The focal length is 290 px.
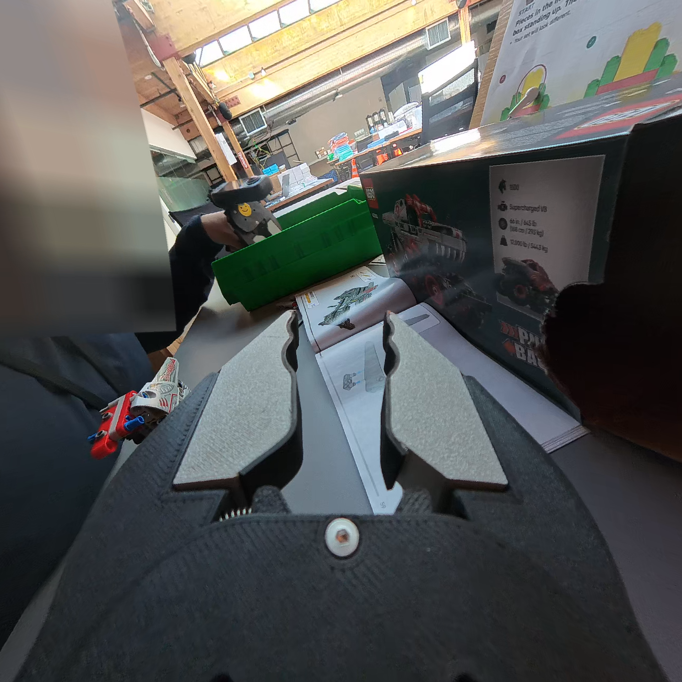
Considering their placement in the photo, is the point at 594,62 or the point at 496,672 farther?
the point at 594,62

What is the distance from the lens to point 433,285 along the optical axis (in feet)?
0.844

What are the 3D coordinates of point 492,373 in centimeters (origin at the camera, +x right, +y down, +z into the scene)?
(11.1, 2.4, 21.0)

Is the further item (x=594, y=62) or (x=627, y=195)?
(x=594, y=62)

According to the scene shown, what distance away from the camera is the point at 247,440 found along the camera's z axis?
0.234 ft

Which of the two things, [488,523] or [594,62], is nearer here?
[488,523]

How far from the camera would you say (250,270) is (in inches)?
18.21

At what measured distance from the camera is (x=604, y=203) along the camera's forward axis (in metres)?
0.100

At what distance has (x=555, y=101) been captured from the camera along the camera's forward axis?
242 mm

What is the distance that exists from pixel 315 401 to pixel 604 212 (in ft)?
0.720

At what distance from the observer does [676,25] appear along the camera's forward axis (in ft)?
0.567

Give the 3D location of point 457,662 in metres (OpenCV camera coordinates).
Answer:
(0.015, 0.042, 0.038)

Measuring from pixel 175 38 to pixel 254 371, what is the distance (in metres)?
5.892

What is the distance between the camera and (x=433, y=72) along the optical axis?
4379mm

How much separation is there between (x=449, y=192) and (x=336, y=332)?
6.94 inches

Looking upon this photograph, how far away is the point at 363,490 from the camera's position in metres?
0.177

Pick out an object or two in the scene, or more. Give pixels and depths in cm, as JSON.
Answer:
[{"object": "green bin", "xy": [295, 254], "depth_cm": 46.8}, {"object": "printed set box", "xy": [480, 236], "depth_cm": 16.7}, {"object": "instruction booklet", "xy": [350, 354], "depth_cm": 27.6}]

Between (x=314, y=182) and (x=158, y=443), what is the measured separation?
345.0 cm
